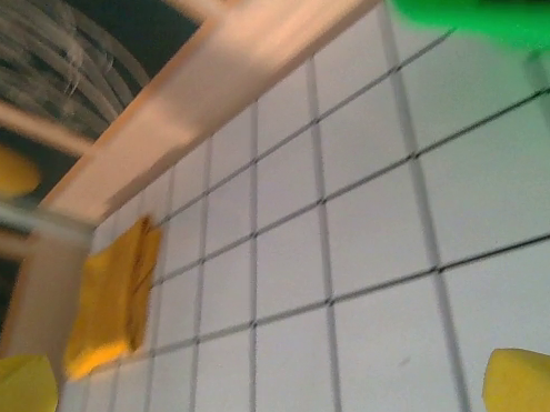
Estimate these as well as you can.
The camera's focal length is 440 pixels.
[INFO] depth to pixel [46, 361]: 90 mm
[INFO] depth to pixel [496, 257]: 289 mm
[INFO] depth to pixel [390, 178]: 375 mm
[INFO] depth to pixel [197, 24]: 513 mm
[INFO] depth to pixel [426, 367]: 297 mm
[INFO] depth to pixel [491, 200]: 305 mm
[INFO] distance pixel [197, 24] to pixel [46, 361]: 490 mm
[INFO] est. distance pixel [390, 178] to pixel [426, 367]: 154 mm
